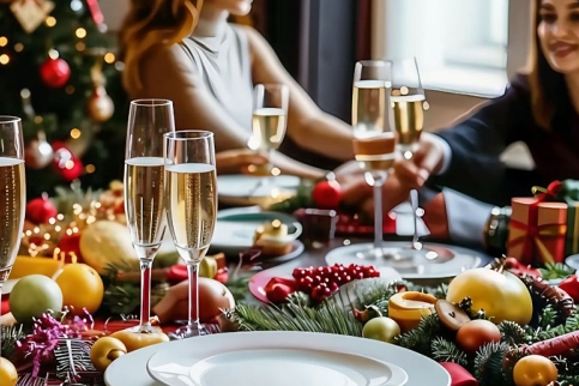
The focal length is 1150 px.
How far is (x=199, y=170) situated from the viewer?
1.14 meters

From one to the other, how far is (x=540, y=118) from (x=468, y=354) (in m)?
1.72

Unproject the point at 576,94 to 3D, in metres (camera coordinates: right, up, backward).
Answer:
(0.68, 0.23, -2.68)

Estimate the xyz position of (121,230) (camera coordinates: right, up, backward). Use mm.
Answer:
(-224, -50, -1554)

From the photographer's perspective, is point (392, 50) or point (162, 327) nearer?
point (162, 327)

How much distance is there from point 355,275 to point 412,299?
142 mm

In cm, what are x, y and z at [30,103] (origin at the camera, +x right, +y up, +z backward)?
(-92, 32, -416)

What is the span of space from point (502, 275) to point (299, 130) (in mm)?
1772

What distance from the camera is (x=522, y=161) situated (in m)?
4.05

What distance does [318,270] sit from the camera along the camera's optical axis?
1.38m

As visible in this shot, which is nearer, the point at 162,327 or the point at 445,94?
the point at 162,327

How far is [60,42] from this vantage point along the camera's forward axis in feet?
13.5

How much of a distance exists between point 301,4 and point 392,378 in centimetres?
312

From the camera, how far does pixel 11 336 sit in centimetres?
121

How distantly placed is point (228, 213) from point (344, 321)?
0.70 metres

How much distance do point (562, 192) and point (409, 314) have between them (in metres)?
0.60

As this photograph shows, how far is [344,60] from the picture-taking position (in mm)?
4094

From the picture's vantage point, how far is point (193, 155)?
44.9 inches

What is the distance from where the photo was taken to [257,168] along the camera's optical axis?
89.2 inches

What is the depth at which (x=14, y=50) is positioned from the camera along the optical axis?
4.03m

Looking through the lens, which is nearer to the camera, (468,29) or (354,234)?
(354,234)

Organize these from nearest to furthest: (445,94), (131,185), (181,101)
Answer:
1. (131,185)
2. (181,101)
3. (445,94)

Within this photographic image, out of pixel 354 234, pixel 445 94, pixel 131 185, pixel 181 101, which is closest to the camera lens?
pixel 131 185
